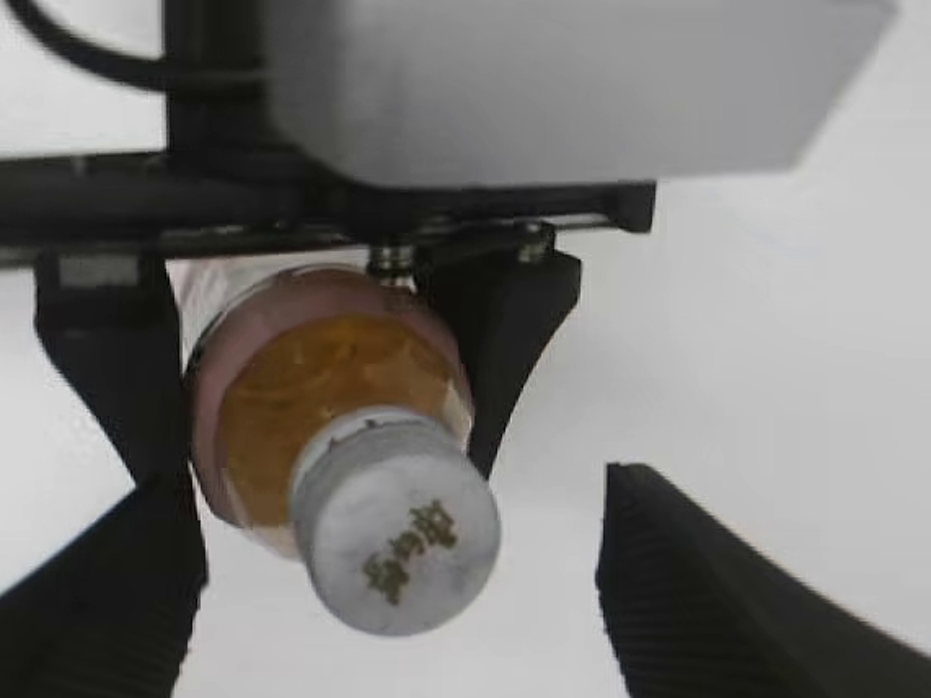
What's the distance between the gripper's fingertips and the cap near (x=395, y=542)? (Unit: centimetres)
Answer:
1.5 cm
